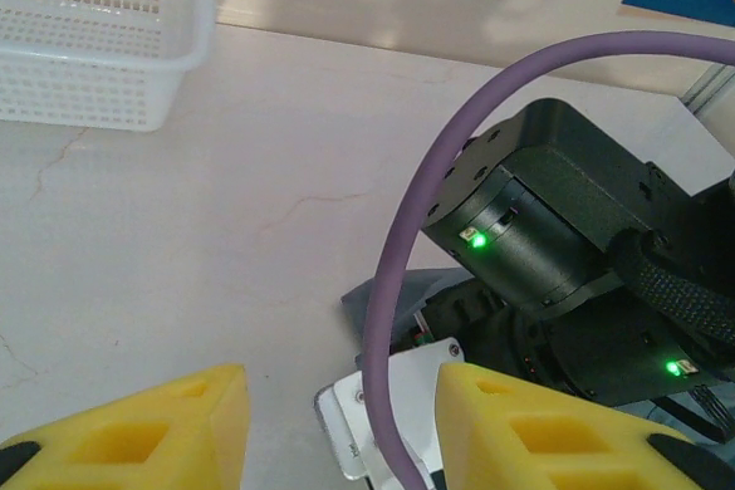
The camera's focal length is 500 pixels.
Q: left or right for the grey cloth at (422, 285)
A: Right.
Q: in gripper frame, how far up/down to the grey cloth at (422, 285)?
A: 160 millimetres down.
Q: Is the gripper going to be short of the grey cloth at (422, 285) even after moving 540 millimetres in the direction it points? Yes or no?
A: No.
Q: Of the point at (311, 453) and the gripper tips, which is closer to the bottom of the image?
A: The point at (311, 453).
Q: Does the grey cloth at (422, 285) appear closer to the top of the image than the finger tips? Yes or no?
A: Yes.
